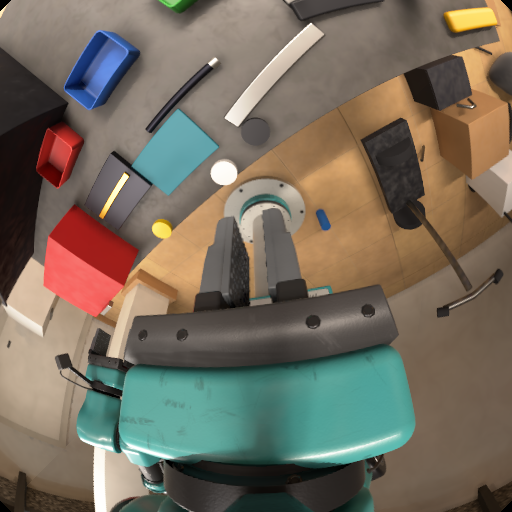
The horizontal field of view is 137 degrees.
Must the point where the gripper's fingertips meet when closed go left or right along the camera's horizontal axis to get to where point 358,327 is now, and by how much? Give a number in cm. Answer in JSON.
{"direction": "right", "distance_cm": 3.1}

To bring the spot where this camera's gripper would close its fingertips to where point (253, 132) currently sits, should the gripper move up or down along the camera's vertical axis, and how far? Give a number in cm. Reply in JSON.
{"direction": "up", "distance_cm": 20.7}

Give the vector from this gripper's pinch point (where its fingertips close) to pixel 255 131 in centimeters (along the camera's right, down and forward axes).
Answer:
(0.0, -20.8, 20.3)

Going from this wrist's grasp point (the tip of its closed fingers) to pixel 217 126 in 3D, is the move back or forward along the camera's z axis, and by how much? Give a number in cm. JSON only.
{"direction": "forward", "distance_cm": 20.4}

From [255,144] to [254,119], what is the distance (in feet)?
0.158

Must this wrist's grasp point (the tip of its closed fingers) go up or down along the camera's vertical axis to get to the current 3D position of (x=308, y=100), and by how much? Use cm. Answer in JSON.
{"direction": "up", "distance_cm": 26.3}

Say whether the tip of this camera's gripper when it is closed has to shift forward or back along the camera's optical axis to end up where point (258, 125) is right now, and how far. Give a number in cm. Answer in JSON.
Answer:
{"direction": "forward", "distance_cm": 19.4}

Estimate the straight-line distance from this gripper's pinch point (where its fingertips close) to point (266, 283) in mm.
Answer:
802

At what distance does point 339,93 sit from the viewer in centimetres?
28.4

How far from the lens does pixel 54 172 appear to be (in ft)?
1.065

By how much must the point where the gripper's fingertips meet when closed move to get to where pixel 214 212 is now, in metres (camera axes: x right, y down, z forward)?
(-0.280, -0.282, 1.276)

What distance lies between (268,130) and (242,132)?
4.6 centimetres

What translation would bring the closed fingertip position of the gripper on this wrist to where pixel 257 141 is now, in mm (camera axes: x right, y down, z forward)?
(3, -195, 217)

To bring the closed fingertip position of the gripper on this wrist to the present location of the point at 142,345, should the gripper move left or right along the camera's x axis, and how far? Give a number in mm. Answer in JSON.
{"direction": "left", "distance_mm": 41}

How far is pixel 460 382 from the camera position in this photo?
1222 mm

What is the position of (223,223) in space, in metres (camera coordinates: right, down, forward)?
(-0.018, -0.018, 0.114)

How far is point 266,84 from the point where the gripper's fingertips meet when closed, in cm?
30.8

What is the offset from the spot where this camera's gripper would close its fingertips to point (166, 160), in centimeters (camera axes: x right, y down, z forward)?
(-17.6, -17.7, 23.7)

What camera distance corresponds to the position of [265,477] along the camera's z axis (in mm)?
31
